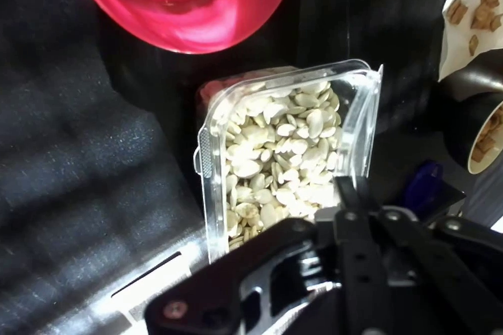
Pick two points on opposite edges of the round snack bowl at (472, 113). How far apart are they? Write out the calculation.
Real size ≈ 10.1 cm
Opposite edges: (455, 160), (502, 93)
Apparent size = √((502 − 455)² + (160 − 93)²) = 82 px
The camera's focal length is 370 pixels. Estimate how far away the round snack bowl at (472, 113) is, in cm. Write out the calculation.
Distance = focal length × real size ÷ apparent size = 370 × 10.1 ÷ 82 = 45.6 cm
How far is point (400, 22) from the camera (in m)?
0.363
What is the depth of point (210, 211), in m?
0.235
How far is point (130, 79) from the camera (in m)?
0.229
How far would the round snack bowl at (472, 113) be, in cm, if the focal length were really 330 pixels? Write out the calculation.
Distance = focal length × real size ÷ apparent size = 330 × 10.1 ÷ 82 = 40.6 cm
